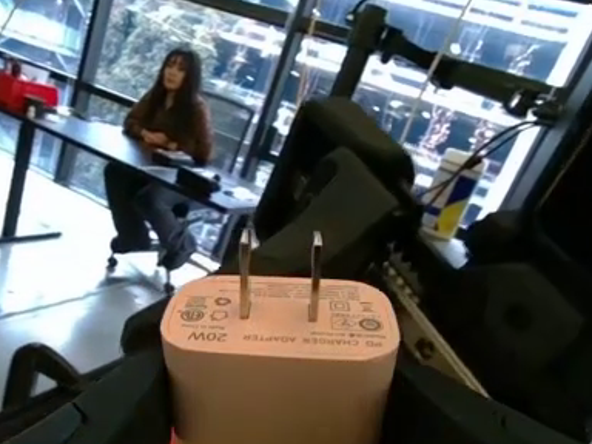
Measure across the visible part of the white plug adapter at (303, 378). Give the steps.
True size ≈ 3.8 cm
Opposite edges: (170, 375), (391, 380)
Apparent size = √((391 - 170)² + (380 - 375)²) = 221 px
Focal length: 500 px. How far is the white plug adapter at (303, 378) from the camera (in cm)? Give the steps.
Depth = focal length × true size / apparent size = 500 × 3.8 / 221 = 8.6 cm
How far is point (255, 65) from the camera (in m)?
3.282
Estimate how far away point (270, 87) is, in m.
3.269
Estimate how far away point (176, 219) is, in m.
2.768
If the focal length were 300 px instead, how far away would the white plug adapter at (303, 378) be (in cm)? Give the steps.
Depth = focal length × true size / apparent size = 300 × 3.8 / 221 = 5.2 cm
